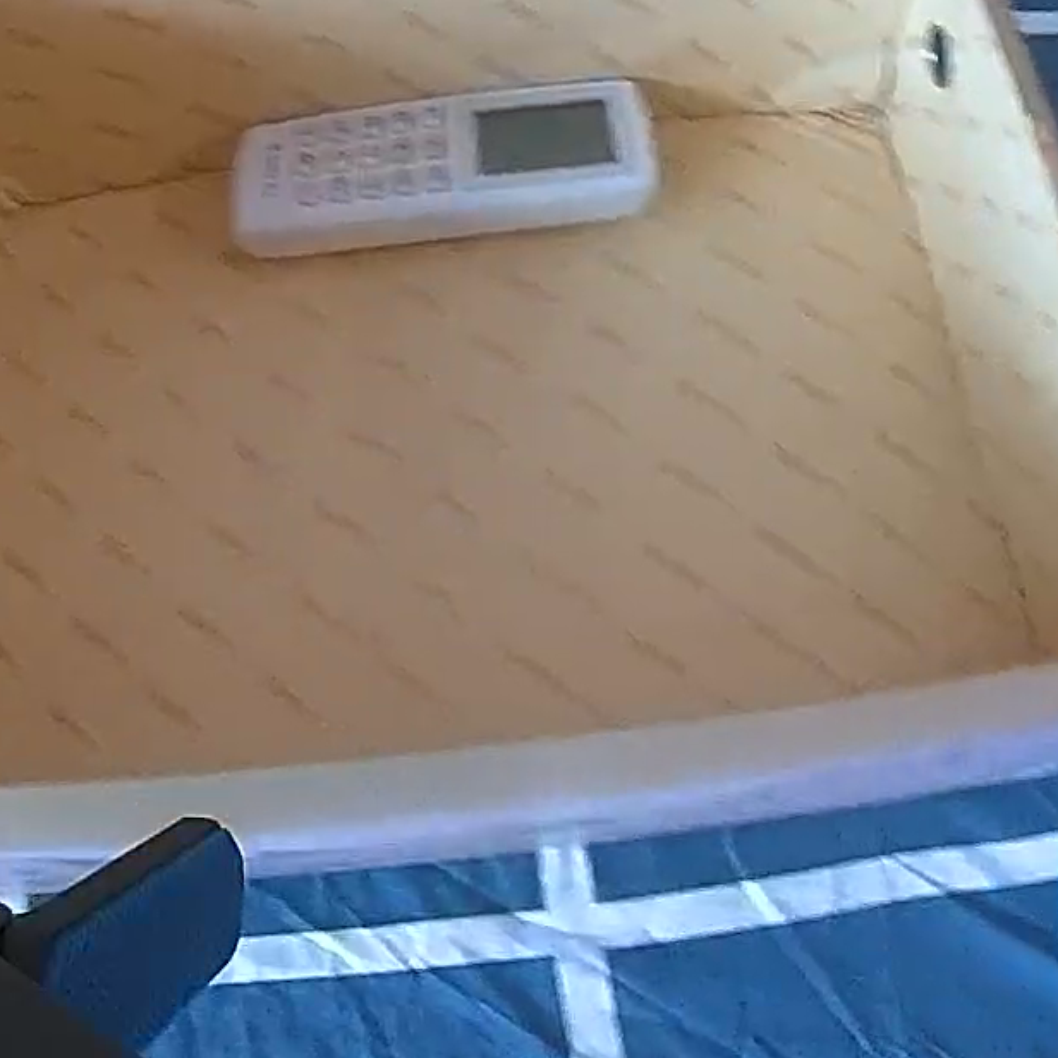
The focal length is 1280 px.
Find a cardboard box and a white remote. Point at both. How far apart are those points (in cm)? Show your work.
Cardboard box: at (773, 490), depth ~ 35.7 cm
White remote: at (545, 157), depth ~ 37.8 cm
Difference in the image plane ~ 12.2 cm
Depth difference = 37.8 - 35.7 = 2.1 cm
Distance = sqrt(difference in the image plane**2 + depth difference**2) = sqrt(12.2**2 + 2.1**2) = 12.4 cm
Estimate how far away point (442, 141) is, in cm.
37.9
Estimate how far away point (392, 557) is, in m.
0.344
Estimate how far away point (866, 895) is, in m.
0.320
